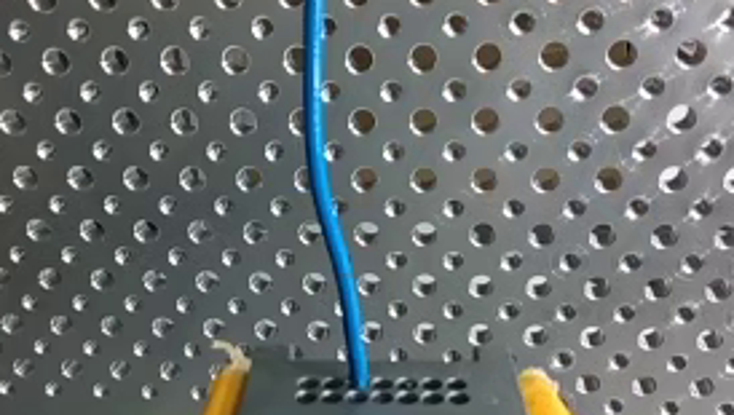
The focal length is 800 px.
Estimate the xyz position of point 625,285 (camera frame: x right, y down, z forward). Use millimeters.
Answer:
(86, 26, 266)

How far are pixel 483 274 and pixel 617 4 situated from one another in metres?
0.094

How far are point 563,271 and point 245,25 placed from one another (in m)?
0.129

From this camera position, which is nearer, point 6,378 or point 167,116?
point 167,116

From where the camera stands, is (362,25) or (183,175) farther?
(183,175)

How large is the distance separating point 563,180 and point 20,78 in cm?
17.7

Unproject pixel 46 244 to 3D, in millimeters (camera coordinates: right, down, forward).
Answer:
(-114, 14, 288)

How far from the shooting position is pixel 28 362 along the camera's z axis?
31.3cm

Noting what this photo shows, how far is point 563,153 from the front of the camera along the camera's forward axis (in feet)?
0.829

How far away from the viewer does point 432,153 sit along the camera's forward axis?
0.258m

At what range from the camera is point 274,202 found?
0.274m

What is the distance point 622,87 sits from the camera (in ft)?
0.796

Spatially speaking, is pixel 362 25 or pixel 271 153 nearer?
pixel 362 25

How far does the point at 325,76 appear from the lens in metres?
0.259

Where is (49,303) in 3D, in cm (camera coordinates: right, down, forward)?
(-11.8, 3.6, 29.8)

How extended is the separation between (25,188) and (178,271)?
5.8cm

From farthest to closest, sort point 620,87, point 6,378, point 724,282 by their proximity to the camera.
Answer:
point 6,378, point 724,282, point 620,87

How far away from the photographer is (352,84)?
253mm

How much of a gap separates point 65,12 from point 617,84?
169 mm

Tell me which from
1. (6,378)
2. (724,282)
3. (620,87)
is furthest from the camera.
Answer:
(6,378)

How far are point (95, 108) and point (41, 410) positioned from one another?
5.17 inches

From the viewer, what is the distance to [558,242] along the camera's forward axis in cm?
26.4

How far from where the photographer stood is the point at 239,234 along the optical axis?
279 millimetres
